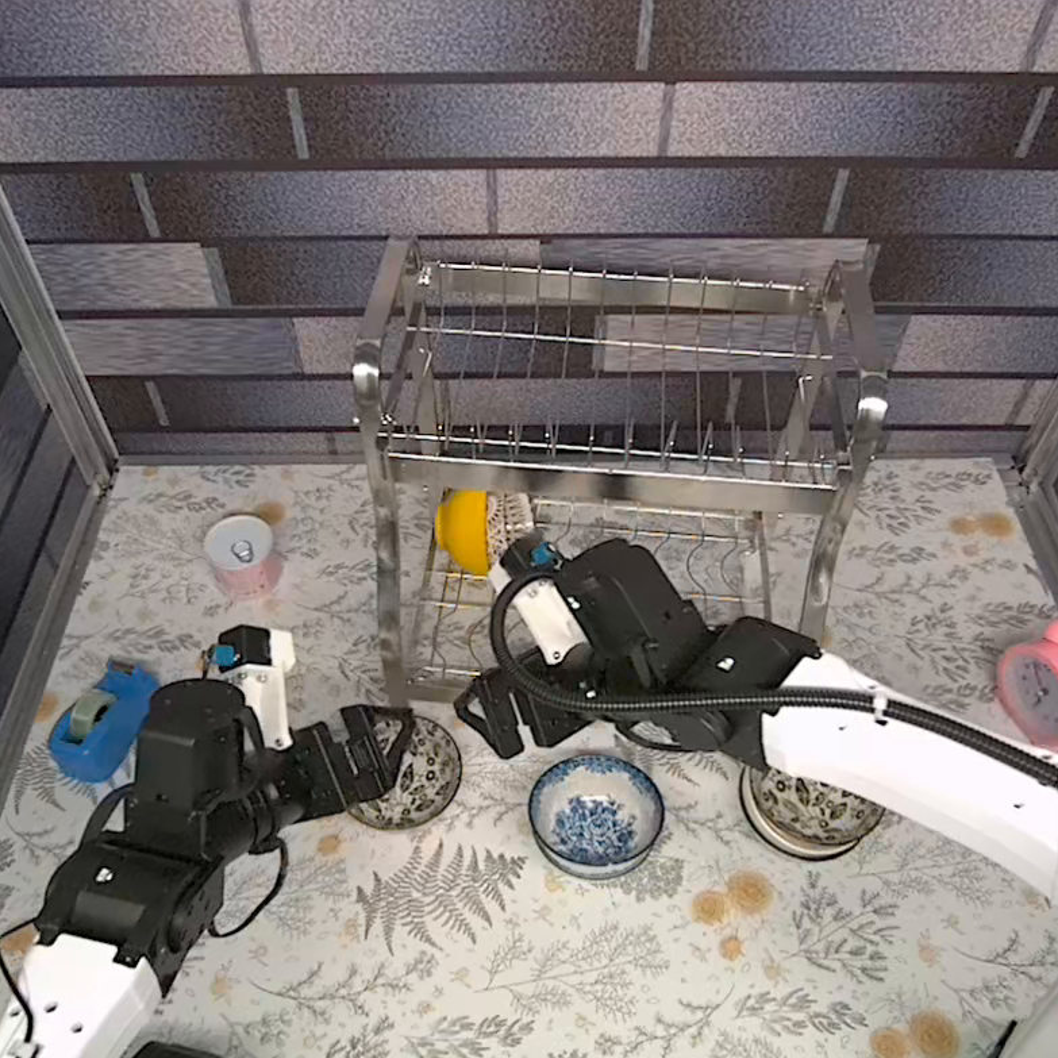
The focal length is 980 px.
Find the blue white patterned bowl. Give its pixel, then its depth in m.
(592, 818), 0.905 m
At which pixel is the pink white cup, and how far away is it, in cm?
(241, 549), 106.8 cm
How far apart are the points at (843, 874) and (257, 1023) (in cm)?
53.4
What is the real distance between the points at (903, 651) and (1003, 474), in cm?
32.9
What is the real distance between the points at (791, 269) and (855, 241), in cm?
7.1
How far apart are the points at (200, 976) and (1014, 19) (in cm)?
110.7
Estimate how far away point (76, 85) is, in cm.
91.1
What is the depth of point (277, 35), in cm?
87.8
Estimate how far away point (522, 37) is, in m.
0.888
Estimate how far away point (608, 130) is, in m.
0.954
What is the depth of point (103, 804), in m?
0.590
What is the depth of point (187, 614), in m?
1.094
